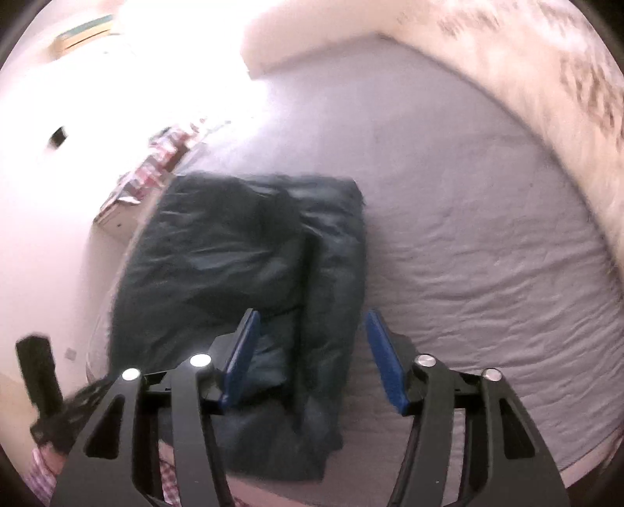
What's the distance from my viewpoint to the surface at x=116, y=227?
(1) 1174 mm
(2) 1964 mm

(1) 1174 mm

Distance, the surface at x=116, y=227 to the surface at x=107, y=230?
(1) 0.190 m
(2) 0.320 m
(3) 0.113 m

(3) 0.113 m

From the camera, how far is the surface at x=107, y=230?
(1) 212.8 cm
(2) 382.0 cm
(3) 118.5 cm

(3) 118.5 cm

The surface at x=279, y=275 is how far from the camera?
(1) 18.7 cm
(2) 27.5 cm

(1) 18.7 cm

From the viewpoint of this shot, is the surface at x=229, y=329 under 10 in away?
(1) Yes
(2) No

(1) Yes

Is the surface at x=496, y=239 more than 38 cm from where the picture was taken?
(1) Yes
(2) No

(2) No

